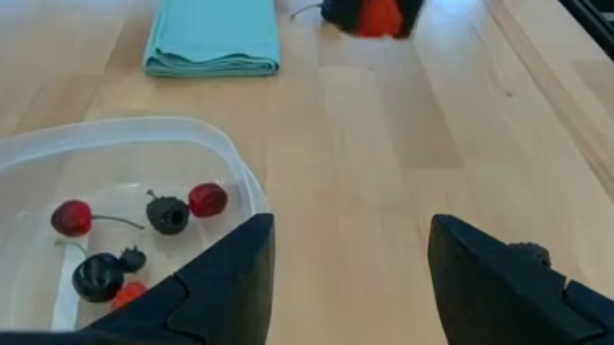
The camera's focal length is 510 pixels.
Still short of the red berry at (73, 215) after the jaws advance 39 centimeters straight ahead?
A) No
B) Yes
A
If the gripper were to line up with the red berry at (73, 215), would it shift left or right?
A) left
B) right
A
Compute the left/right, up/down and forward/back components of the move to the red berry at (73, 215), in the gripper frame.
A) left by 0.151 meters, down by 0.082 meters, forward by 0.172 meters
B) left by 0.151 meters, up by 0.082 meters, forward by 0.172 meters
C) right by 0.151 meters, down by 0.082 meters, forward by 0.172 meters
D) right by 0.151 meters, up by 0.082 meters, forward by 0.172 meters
A
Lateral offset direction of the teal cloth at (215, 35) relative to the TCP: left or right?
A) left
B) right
A
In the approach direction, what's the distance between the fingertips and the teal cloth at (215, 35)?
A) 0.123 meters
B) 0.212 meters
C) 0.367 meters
C
